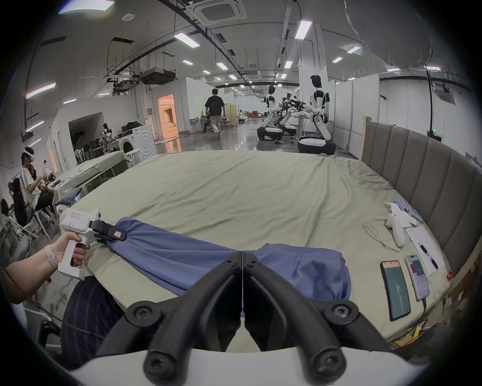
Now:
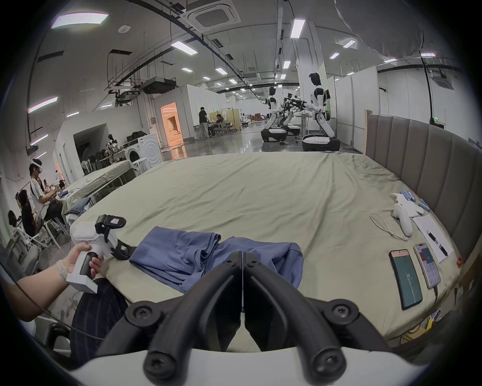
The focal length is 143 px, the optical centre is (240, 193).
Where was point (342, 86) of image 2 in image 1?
[342, 91]
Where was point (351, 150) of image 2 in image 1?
[346, 154]
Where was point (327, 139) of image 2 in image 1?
[324, 141]
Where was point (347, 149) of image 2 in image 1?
[342, 153]
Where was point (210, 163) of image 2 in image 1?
[203, 159]
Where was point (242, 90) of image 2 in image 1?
[242, 86]
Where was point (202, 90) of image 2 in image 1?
[201, 83]
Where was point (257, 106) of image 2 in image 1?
[255, 104]
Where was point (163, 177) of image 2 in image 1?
[155, 170]
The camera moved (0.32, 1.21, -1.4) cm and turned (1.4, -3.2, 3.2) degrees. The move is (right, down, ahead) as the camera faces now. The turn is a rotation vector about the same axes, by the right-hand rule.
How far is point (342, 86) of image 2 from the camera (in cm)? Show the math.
Match in image 1: (342, 91)
Lens distortion: too large to triangulate
Depth by eye ≈ 234.1 cm
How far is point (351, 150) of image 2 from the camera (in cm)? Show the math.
Match in image 1: (346, 154)
Lens distortion: too large to triangulate
Depth by eye ≈ 261.6 cm
